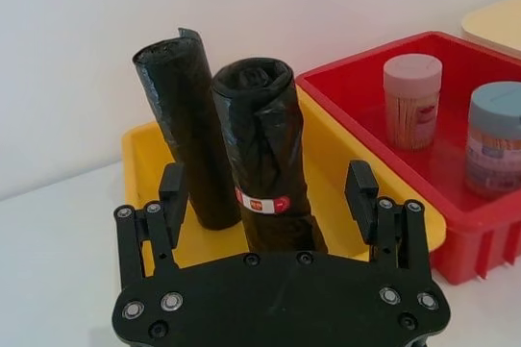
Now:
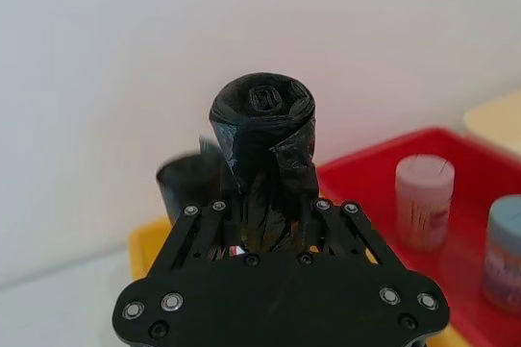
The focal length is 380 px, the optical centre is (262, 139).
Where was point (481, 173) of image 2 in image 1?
[474, 73]
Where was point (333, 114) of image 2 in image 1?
[325, 22]
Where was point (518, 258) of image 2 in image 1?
[496, 139]
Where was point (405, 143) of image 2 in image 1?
[399, 48]
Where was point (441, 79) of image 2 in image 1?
out of view
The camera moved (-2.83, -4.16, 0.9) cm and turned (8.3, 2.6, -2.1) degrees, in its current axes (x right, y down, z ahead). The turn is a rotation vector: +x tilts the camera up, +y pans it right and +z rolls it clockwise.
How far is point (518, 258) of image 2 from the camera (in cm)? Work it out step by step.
In image 1: (496, 139)
Lens distortion: small
Corrected for the turn = (496, 139) rotated by (-8.3, -2.6, 2.1) degrees = (474, 202)
Parallax in y = 202 - 258 = -56 px
Pixels from centre = 202 - 139 = 63 px
Depth = (focal length * move down - pixels from centre * move ahead) / parallax = (380 * (-4.16) - 63 * 0.9) / (-56) = (-1580.8 - 56.7) / (-56) = -1637.5 / (-56) = 29.2 cm
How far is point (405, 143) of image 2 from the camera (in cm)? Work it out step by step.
In image 1: (399, 48)
Lens distortion: small
Corrected for the turn = (399, 48) rotated by (-8.3, -2.6, 2.1) degrees = (379, 110)
Parallax in y = 110 - 143 = -33 px
Pixels from centre = 110 - 139 = -29 px
Depth = (focal length * move down - pixels from centre * move ahead) / parallax = (380 * (-4.16) - (-29) * 0.9) / (-33) = (-1580.8 - (-26.1)) / (-33) = -1554.7 / (-33) = 47.1 cm
